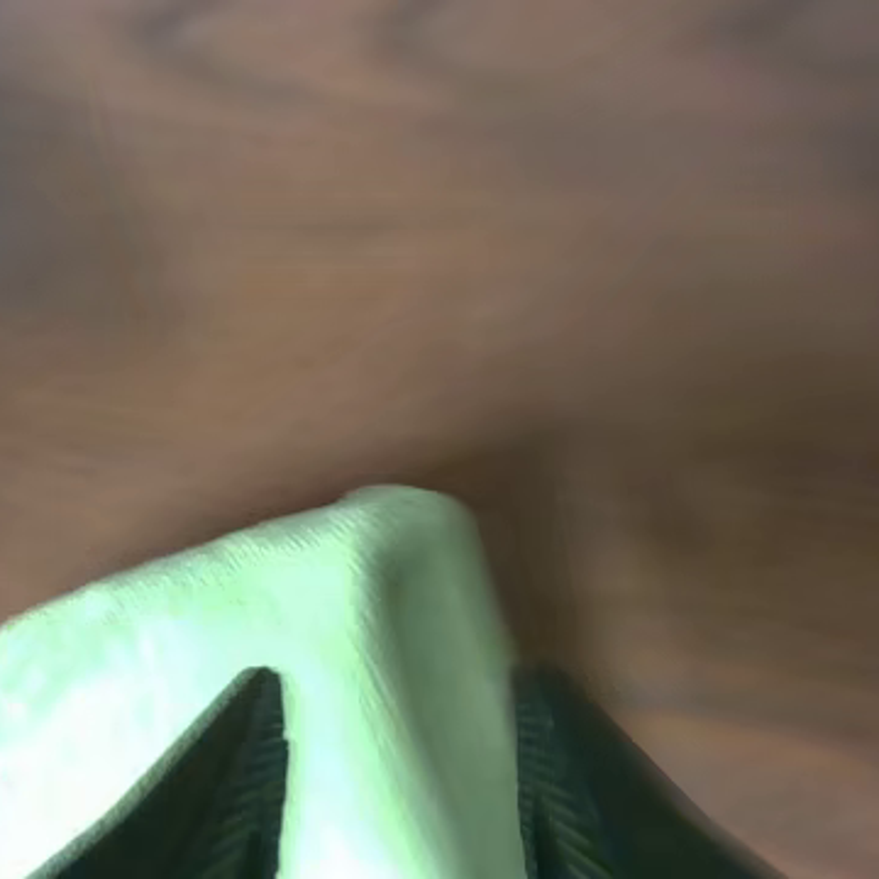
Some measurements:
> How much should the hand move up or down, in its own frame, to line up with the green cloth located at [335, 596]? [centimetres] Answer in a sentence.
Shift 4 cm down.
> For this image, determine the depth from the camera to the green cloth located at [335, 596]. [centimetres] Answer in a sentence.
I'd estimate 18 cm.
